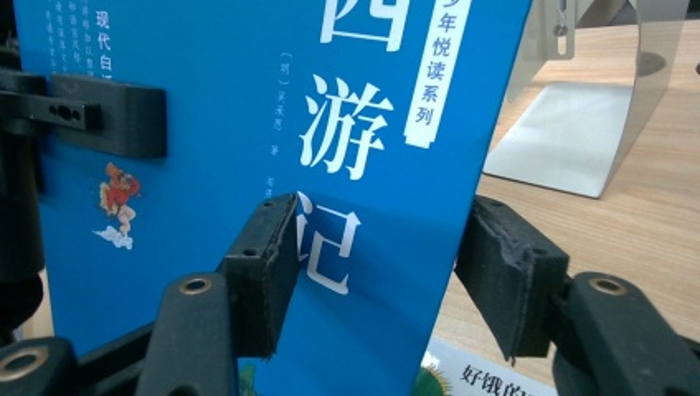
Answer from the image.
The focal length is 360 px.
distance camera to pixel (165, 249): 11.9 cm
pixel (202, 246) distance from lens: 10.9 cm
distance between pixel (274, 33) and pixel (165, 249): 7.8 cm
